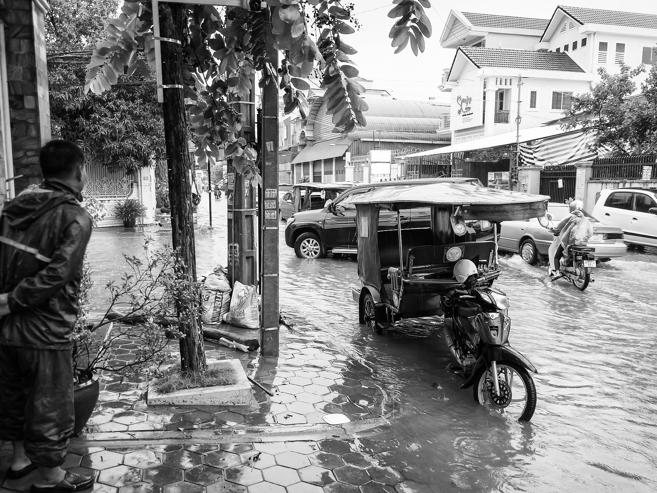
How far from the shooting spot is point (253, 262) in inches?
305

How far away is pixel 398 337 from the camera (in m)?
7.60

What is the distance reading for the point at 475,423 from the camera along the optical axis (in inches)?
191

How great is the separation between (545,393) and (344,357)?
7.23ft

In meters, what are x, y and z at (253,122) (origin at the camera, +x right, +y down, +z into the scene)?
(-0.99, -1.63, 7.21)

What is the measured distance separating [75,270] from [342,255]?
41.8 feet

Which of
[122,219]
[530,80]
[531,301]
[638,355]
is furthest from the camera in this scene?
[530,80]

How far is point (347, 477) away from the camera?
3677 mm

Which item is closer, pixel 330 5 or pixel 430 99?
pixel 330 5

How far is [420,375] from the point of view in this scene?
609 cm

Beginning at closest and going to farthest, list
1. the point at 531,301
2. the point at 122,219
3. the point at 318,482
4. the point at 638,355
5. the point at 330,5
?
1. the point at 318,482
2. the point at 330,5
3. the point at 638,355
4. the point at 531,301
5. the point at 122,219

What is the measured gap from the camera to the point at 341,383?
5.54m

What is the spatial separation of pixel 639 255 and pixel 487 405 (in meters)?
12.6

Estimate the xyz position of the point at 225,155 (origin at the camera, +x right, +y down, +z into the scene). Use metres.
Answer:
(-1.10, -0.97, 5.86)

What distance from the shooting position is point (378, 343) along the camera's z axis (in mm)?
7273

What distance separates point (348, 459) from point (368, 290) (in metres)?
4.13

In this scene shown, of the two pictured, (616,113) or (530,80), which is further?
(530,80)

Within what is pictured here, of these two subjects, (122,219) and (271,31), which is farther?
(122,219)

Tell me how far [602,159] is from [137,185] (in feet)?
60.5

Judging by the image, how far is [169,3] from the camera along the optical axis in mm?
4481

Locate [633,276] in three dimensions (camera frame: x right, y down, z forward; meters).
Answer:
(6.82, 0.67, 12.35)

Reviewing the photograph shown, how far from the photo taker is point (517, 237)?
14.7 m

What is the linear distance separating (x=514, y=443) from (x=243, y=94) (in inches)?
169
